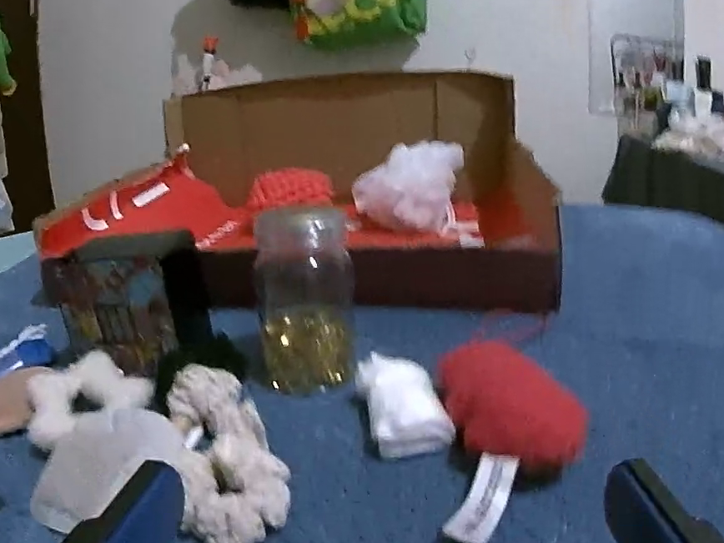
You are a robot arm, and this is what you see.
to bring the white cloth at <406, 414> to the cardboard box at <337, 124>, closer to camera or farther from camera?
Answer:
Farther.
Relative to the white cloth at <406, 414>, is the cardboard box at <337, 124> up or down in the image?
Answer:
Up.
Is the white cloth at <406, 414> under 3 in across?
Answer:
Yes.
